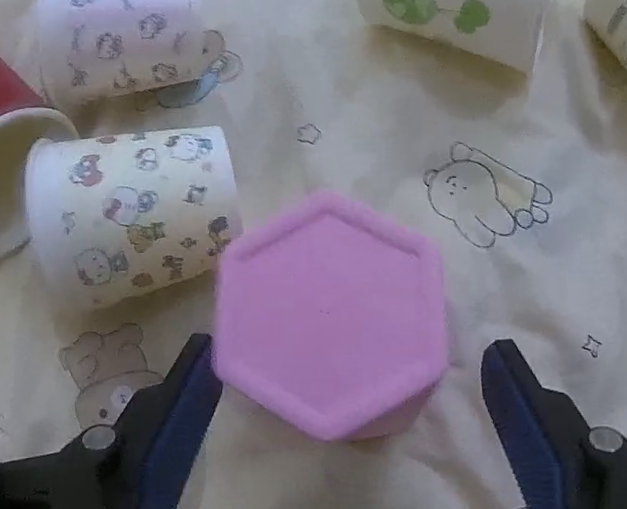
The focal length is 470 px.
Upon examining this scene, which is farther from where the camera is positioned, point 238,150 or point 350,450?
point 238,150

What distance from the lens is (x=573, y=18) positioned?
0.190 metres

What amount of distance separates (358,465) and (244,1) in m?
0.230

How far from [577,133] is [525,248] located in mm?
63

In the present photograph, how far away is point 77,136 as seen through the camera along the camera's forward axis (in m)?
0.189

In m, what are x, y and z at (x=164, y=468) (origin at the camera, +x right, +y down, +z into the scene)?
(-0.028, 0.040, 0.078)

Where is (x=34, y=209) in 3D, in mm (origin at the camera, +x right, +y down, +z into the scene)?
(-90, -13, 132)

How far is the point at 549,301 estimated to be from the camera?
0.566 feet

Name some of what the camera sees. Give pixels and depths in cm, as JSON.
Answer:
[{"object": "cream bear-print bedsheet", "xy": [613, 209], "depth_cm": 17.7}]

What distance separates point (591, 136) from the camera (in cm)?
18.5

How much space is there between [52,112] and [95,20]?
4.1 centimetres

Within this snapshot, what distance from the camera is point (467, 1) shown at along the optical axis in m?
0.157

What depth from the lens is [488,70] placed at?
19.6 cm

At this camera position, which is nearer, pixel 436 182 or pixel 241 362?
pixel 241 362

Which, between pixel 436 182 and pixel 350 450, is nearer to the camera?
pixel 350 450

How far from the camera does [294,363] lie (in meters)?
0.092

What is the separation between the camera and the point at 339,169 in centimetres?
19.6

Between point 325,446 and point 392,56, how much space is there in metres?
0.173
